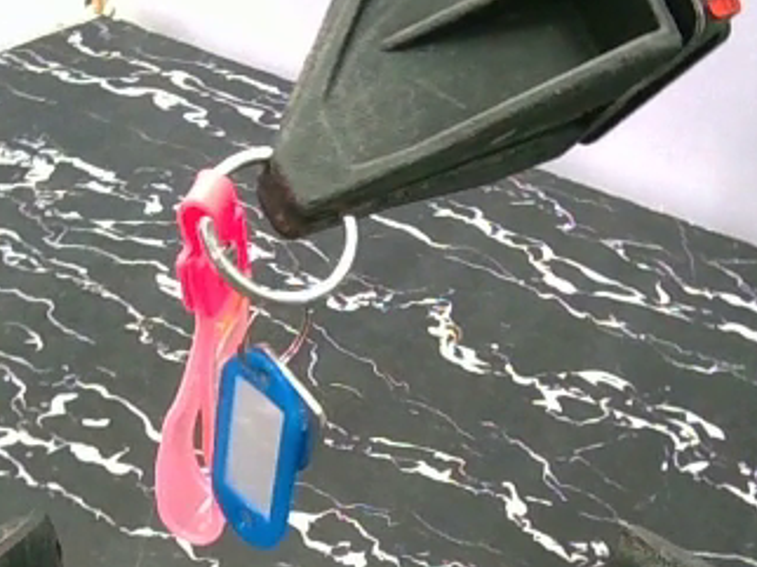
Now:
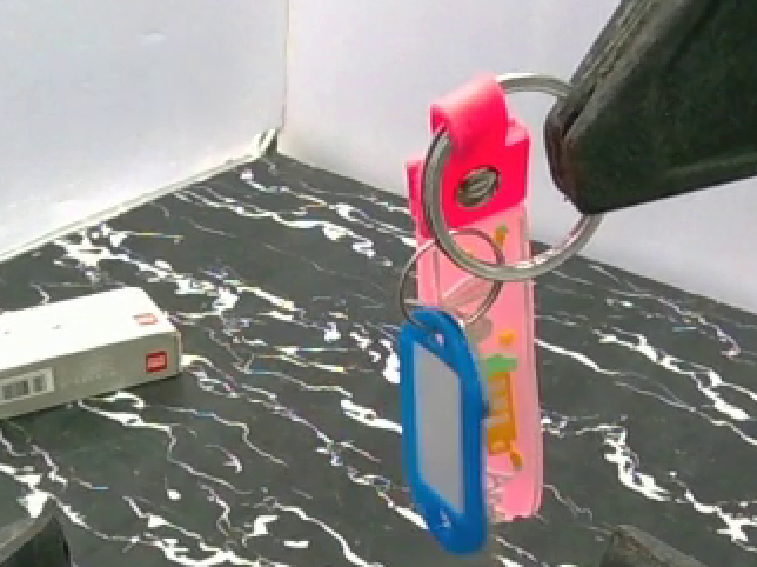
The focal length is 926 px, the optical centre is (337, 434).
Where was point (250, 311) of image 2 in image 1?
[66, 183]
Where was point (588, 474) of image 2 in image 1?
[409, 347]
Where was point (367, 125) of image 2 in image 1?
out of view
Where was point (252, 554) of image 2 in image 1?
[47, 433]
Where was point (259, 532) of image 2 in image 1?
[56, 412]
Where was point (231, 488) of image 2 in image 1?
[30, 366]
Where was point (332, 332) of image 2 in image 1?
[154, 205]
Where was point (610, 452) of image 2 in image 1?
[433, 326]
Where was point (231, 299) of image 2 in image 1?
[46, 170]
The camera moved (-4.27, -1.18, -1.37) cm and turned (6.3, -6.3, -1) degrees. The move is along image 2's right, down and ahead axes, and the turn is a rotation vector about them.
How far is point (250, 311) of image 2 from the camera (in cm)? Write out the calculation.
In image 1: (66, 183)
Lens distortion: small
With the camera's turn undone = (66, 183) rotated by (-6.3, 6.3, 1) degrees = (182, 291)
Disparity in x = 182 - 250 = -68 px
Pixels from centre = 182 - 337 = -155 px
Depth = (focal length * move right - pixels from centre * move ahead) / disparity = (926 * (-4.27) - (-155) * (-1.37)) / (-68) = (-3954.02 - 212.35) / (-68) = -4166.37 / (-68) = 61.3 cm
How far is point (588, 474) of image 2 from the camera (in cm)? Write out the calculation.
In image 1: (409, 347)
Lens distortion: small
With the camera's turn undone = (409, 347) rotated by (-6.3, 6.3, 1) degrees = (513, 451)
Disparity in x = 513 - 588 = -75 px
Pixels from centre = 513 - 337 = 176 px
Depth = (focal length * move right - pixels from centre * move ahead) / disparity = (926 * (-4.27) - 176 * (-1.37)) / (-75) = (-3954.02 - (-241.12)) / (-75) = -3712.9 / (-75) = 49.5 cm
